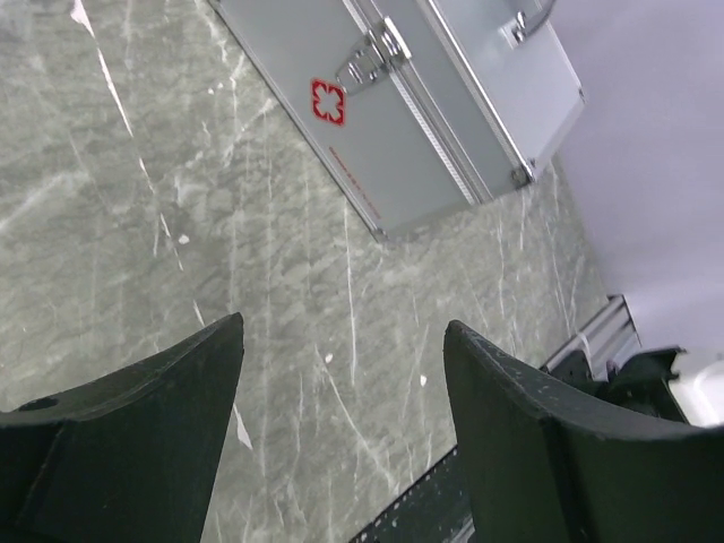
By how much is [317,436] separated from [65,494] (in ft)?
0.955

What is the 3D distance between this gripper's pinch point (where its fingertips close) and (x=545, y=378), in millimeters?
72

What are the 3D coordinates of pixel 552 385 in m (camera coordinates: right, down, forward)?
(0.039, 0.023, 0.090)

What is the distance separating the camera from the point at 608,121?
0.660m

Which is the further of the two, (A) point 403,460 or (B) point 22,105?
(A) point 403,460

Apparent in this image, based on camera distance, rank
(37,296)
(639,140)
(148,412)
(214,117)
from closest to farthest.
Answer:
(148,412)
(37,296)
(214,117)
(639,140)

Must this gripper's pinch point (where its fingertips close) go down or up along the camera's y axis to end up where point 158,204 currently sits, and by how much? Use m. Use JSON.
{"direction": "up", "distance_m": 0.065}

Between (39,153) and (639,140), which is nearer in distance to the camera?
(39,153)

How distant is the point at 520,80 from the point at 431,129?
0.235 feet

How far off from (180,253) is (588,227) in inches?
24.65

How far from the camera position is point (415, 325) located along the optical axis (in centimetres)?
42.3

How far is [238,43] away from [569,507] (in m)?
0.401

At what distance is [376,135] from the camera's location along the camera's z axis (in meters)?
0.338

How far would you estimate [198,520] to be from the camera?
11.0cm

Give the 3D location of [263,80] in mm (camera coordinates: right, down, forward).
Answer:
(-82, -163, 371)

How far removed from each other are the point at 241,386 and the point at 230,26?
289mm

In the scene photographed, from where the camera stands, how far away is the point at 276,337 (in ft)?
1.093

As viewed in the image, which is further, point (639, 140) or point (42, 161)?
point (639, 140)

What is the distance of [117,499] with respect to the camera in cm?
7.3

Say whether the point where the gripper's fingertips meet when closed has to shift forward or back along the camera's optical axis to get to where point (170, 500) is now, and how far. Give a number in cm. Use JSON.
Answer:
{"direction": "back", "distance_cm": 5.6}

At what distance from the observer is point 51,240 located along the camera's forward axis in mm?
257

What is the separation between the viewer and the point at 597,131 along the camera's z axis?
2.210 feet

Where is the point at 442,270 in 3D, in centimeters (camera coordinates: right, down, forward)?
(8.6, -0.4, 46.2)

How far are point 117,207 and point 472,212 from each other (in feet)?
1.212

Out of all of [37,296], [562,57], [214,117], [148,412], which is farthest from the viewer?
[562,57]

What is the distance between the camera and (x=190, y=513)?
105 millimetres

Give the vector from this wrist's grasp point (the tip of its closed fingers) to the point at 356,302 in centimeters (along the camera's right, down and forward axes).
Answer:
(0.3, 0.7, 23.6)
